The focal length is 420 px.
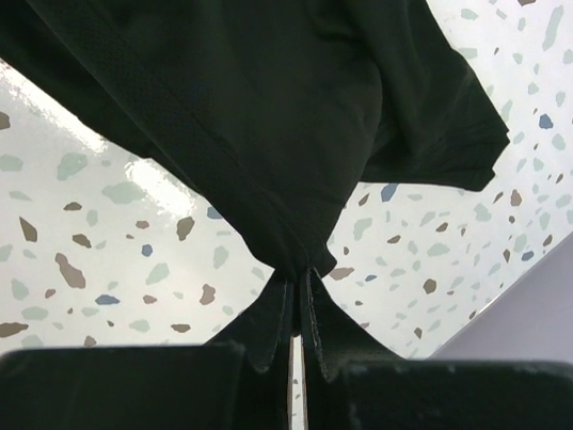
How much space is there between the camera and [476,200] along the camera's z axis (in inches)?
14.66

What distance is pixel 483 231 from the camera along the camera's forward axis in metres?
0.392

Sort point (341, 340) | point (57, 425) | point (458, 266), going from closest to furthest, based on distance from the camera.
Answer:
point (57, 425), point (341, 340), point (458, 266)

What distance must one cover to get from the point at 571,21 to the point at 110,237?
0.382m

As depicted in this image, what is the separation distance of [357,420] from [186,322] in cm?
32.6

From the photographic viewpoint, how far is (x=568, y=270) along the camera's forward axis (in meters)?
0.457

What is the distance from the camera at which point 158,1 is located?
0.216 metres

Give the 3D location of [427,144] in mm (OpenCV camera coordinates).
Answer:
(101, -51, 299)

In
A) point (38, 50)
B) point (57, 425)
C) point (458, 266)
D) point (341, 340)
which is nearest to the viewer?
point (57, 425)

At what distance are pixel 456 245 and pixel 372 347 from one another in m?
0.343

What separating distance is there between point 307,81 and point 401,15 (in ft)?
0.231

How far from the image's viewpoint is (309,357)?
0.231 ft

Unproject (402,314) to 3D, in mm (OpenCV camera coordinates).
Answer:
(115, 98, 410)

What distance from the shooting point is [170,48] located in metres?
0.218

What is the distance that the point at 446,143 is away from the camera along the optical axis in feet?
1.042

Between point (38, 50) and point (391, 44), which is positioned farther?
point (391, 44)

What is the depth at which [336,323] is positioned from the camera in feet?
0.298

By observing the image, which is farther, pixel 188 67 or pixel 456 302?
pixel 456 302

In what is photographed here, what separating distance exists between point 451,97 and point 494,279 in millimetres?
229

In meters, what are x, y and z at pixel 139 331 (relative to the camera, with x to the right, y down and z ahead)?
(-0.114, 0.090, 0.327)

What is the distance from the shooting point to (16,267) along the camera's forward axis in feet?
0.910

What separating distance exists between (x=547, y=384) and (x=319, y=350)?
1.88 inches

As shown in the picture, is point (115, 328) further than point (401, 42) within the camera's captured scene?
Yes
